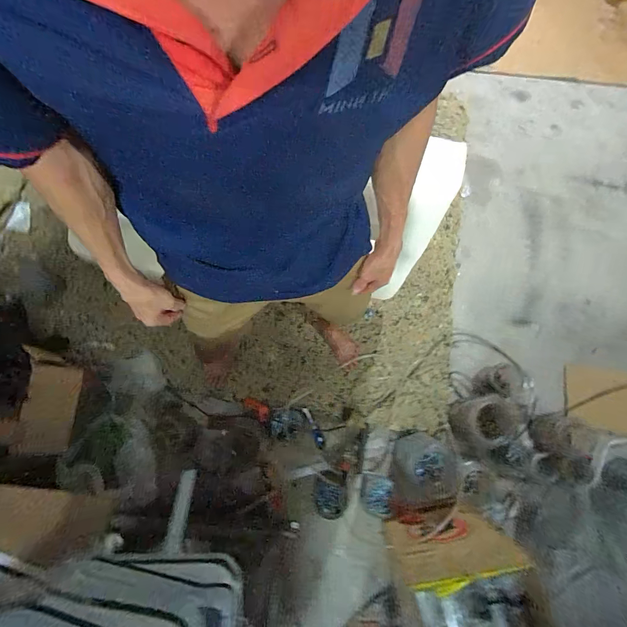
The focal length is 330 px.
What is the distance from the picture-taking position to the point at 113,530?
1.075m

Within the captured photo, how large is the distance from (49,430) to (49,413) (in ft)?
0.241

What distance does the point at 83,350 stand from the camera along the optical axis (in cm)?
134.9

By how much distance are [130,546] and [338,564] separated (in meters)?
0.681

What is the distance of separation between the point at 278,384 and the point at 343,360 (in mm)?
277

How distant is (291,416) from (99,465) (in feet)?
2.297

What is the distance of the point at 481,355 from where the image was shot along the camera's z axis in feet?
4.448

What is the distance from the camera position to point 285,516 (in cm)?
117.6

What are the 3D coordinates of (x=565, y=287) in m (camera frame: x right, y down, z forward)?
(1.128, -0.114, 1.478)

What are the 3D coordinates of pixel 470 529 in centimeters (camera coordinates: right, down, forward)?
(47.8, 65.7, 100.7)

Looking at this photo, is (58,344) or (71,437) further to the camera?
(58,344)

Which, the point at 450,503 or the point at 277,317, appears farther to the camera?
the point at 277,317

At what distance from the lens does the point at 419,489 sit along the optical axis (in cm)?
114.5

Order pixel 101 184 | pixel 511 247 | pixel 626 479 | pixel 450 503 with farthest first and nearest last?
1. pixel 511 247
2. pixel 626 479
3. pixel 450 503
4. pixel 101 184

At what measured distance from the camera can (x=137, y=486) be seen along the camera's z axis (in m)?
1.157

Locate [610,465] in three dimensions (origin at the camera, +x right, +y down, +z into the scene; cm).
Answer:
(111.2, 56.9, 123.5)

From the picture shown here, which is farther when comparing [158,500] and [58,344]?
[58,344]

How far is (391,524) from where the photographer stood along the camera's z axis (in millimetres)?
1122

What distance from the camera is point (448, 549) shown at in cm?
98.8

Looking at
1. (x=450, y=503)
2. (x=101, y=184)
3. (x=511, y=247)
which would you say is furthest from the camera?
(x=511, y=247)

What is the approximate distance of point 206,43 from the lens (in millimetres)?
151

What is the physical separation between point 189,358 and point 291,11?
1359 mm

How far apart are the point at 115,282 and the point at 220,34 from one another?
16.41 inches
